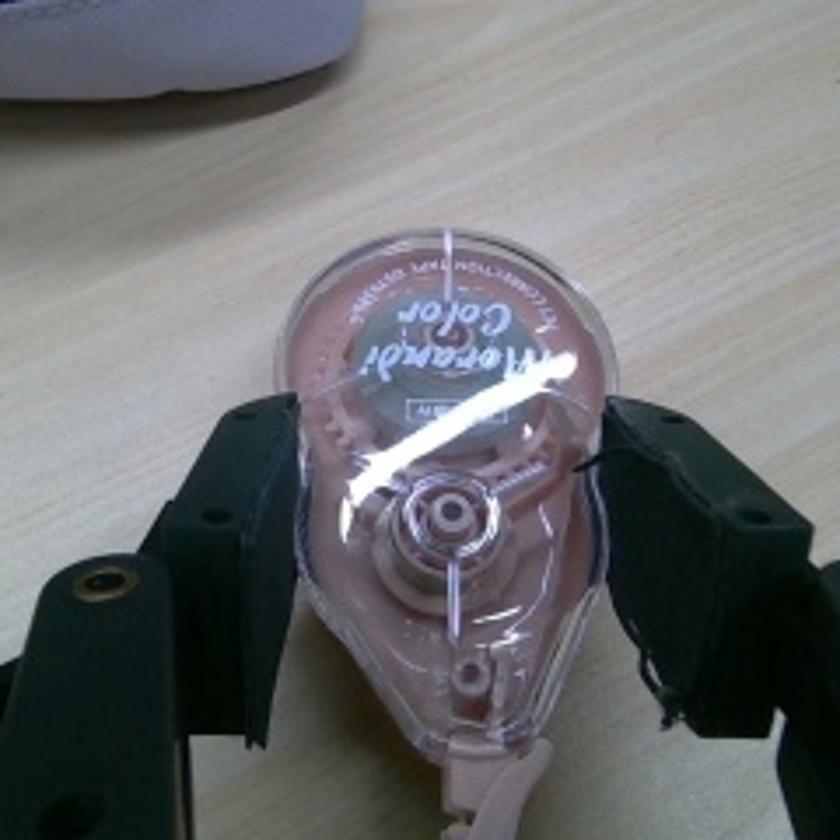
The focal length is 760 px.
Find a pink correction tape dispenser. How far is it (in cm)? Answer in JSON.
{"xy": [446, 365], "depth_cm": 9.8}
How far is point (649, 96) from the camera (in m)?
0.18
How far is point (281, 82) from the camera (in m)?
0.18
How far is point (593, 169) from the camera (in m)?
0.17
